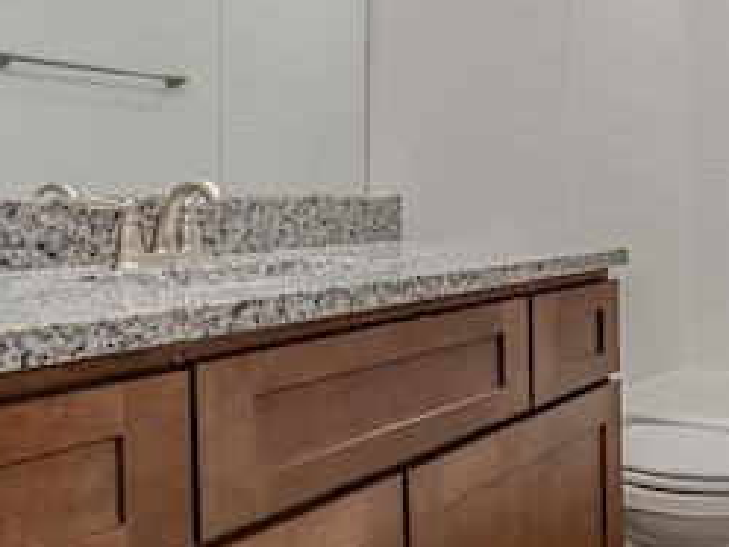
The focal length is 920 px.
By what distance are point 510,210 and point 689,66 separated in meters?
1.32

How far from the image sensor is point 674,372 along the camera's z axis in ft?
10.3

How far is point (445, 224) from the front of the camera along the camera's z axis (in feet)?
7.11

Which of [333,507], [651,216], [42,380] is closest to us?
[42,380]

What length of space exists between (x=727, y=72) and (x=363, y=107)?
1.79 m

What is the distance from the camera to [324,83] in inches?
74.1

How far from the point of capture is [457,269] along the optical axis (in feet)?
4.19

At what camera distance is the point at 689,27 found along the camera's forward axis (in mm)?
3196

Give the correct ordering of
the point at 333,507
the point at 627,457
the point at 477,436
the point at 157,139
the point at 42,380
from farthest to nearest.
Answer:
the point at 627,457 → the point at 157,139 → the point at 477,436 → the point at 333,507 → the point at 42,380

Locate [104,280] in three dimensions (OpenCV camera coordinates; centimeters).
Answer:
(-31, 0, 128)

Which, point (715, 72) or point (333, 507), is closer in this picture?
point (333, 507)

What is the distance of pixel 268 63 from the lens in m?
1.80

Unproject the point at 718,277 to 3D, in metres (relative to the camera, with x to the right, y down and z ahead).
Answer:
(1.30, 0.02, 3.21)

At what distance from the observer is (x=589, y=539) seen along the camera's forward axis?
1581 millimetres

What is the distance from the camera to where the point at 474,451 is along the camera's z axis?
1292mm

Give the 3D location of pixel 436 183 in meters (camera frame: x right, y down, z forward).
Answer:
(0.17, -0.21, 2.14)

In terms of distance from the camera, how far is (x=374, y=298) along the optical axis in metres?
1.13

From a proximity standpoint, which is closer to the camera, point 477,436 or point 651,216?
point 477,436

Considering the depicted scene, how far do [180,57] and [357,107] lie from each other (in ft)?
1.32

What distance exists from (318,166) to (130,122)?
399 mm

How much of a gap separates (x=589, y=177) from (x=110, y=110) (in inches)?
61.9

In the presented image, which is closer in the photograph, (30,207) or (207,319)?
(207,319)

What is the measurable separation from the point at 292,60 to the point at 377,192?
0.34m
